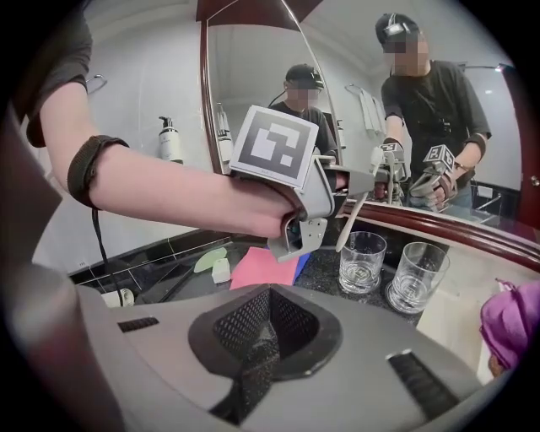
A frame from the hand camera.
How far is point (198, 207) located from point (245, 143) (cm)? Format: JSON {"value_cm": 6.8}
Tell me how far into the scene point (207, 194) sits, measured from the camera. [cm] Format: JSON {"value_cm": 10.4}
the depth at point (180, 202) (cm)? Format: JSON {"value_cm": 9.7}
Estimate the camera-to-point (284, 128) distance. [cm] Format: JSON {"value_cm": 9.0}
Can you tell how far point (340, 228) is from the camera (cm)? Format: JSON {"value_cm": 31.0}
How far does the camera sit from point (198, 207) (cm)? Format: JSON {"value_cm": 10.3}
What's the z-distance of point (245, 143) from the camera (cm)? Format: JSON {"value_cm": 8.8}
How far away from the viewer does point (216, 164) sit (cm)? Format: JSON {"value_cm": 39.4}
